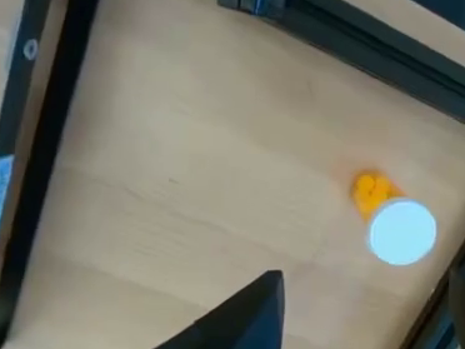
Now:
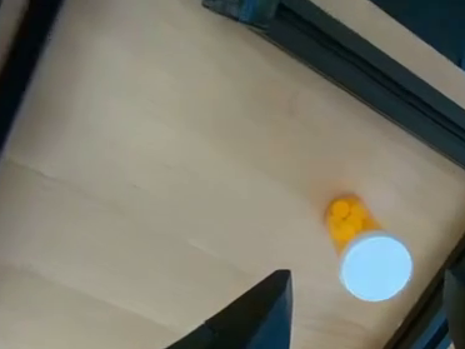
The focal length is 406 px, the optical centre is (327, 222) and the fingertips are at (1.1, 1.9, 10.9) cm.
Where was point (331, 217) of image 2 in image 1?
[357, 191]
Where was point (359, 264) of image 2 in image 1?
[385, 231]
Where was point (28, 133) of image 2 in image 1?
[77, 141]
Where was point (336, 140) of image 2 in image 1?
[356, 118]
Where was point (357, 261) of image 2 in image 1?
[382, 228]
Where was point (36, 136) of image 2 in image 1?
[85, 144]
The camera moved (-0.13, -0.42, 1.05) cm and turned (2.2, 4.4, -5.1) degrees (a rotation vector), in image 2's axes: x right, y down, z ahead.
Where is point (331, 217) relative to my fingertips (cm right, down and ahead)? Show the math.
Match in image 1: (357, 191)
Lens distortion: small
Corrected for the turn = (357, 191) rotated by (-2.2, -4.4, 5.1) degrees = (328, 208)
Disparity in y = 208 - 217 = -9 px, too small to triangulate
Estimated depth ≈ 19.5 cm
Right of the camera = (x - centre x) × depth / focal length = (331 - 327) × 19.5 / 406 = 0.2 cm
Down from the camera = (y - centre y) × depth / focal length = (217 - 222) × 19.5 / 406 = -0.2 cm
From the fingertips = (right, down, depth) - fingertips = (0.2, -0.2, 19.5) - (1.1, 1.9, 10.9) = (-0.9, -2.1, 8.6) cm
Between the fingers? no
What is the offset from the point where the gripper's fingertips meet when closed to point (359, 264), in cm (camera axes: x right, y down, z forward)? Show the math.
Match in image 1: (385, 231)
Lens distortion: small
Corrected for the turn = (385, 231) rotated by (-2.2, -4.4, 5.1) degrees = (352, 250)
Disparity in y = 250 - 264 = -14 px
Pixels from centre = 250 - 222 = 28 px
Depth = (focal length × move down - pixels from centre × move ahead) / disparity = (406 × (-0.42) - 28 × 1.05) / (-14) = (-170.52 - 29.4) / (-14) = -199.92 / (-14) = 14.3 cm
Right of the camera = (x - centre x) × depth / focal length = (359 - 327) × 14.3 / 406 = 1.1 cm
Down from the camera = (y - centre y) × depth / focal length = (264 - 222) × 14.3 / 406 = 1.5 cm
From the fingertips = (right, down, depth) - fingertips = (1.1, 1.5, 14.3) - (1.1, 1.9, 10.9) = (0.0, -0.4, 3.4) cm
Between the fingers? no
